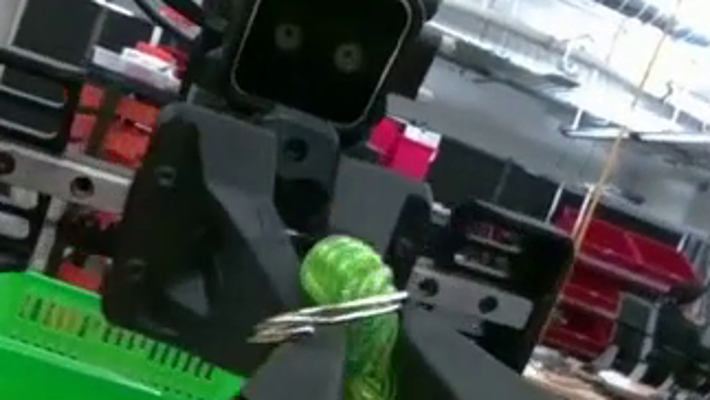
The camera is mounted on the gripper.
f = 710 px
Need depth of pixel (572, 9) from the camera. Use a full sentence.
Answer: Along the camera's viewing axis, pixel (572, 9) is 4.59 meters out.
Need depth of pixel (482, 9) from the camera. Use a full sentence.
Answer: Along the camera's viewing axis, pixel (482, 9) is 4.51 meters out.
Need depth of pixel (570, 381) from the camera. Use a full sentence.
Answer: Along the camera's viewing axis, pixel (570, 381) is 2.51 meters out.
